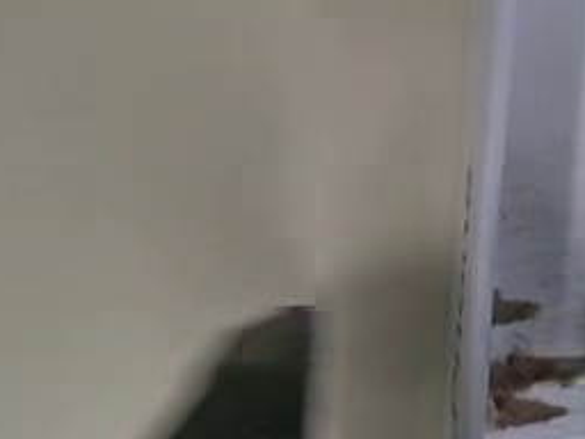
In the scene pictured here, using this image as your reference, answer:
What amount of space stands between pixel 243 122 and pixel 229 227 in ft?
0.042

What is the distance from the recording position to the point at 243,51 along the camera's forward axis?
0.361ft

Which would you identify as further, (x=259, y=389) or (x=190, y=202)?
(x=190, y=202)

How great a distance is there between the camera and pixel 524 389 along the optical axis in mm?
93

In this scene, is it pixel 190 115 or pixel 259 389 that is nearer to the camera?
pixel 259 389

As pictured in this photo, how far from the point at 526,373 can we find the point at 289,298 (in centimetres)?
3.1

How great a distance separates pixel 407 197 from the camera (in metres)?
0.109

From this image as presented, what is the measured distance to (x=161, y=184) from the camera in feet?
0.359

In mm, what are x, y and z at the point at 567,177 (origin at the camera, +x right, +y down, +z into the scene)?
(30, -5, 96)

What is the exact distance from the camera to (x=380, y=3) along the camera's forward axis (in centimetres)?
11.0

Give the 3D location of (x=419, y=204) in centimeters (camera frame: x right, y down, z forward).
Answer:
(1.5, -0.2, 10.9)

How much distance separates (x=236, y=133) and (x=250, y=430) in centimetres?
4.5

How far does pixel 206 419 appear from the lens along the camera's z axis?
3.04 inches

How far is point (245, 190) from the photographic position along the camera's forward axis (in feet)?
0.361

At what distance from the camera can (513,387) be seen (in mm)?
93

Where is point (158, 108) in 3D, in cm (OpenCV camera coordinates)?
(-1.6, -1.3, 11.0)

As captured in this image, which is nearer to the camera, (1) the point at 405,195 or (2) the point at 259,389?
(2) the point at 259,389

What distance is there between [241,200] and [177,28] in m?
0.022

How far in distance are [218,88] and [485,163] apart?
3.4cm

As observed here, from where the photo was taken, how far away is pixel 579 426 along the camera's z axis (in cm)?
9.3

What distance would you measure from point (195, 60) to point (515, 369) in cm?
5.2
